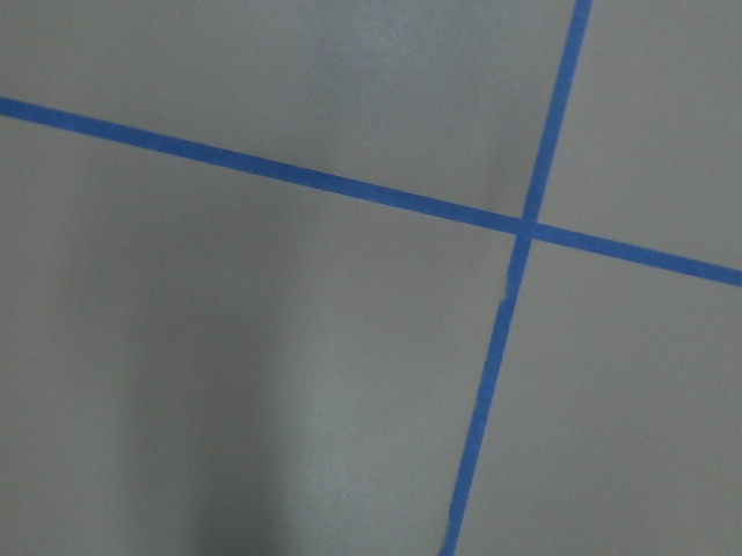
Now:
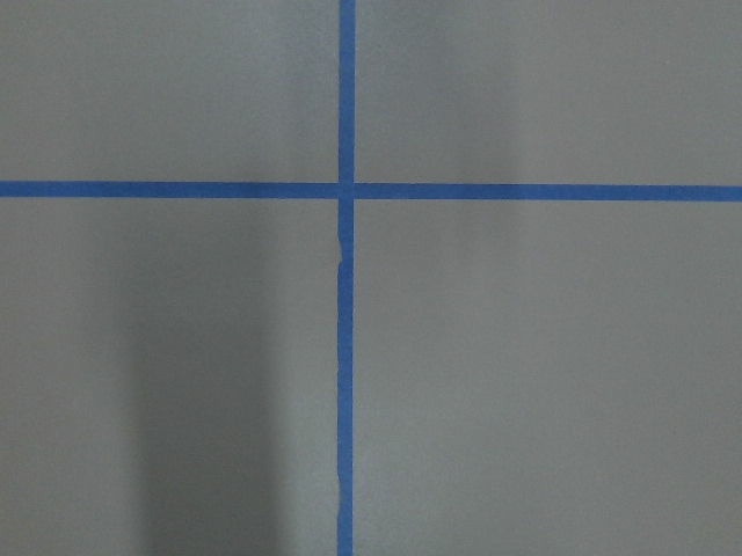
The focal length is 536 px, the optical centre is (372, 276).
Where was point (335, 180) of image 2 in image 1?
[517, 214]
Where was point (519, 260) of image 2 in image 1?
[679, 336]
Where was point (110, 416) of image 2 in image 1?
[233, 408]
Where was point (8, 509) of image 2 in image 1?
[103, 482]
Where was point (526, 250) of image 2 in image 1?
[688, 328]
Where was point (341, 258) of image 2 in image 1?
[504, 296]
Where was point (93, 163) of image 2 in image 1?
[273, 140]
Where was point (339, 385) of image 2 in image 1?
[471, 424]
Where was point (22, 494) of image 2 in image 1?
[122, 469]
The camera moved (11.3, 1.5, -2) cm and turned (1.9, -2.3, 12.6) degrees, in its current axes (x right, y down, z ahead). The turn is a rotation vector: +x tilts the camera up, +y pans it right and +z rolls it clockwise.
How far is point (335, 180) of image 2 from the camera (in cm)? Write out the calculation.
Same point in image 1: (517, 214)
Lens distortion: small
Corrected for the turn = (517, 214) rotated by (-1.9, 2.3, -12.6) degrees = (524, 199)
Shift in x = 524 - 335 = 189 px
Pixels from centre = 524 - 372 = 152 px
Depth = (focal length × move right - pixels from centre × move ahead) / shift = (536 × 11.3 - 152 × (-2)) / 189 = (6056.8 - (-304)) / 189 = 6360.8 / 189 = 33.7 cm
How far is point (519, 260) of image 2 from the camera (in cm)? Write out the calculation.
Same point in image 1: (679, 336)
Lens distortion: small
Corrected for the turn = (679, 336) rotated by (-1.9, 2.3, -12.6) degrees = (717, 283)
Shift in x = 717 - 519 = 198 px
Pixels from centre = 717 - 372 = 345 px
Depth = (focal length × move right - pixels from centre × move ahead) / shift = (536 × 11.3 - 345 × (-2)) / 198 = (6056.8 - (-690)) / 198 = 6746.8 / 198 = 34.1 cm
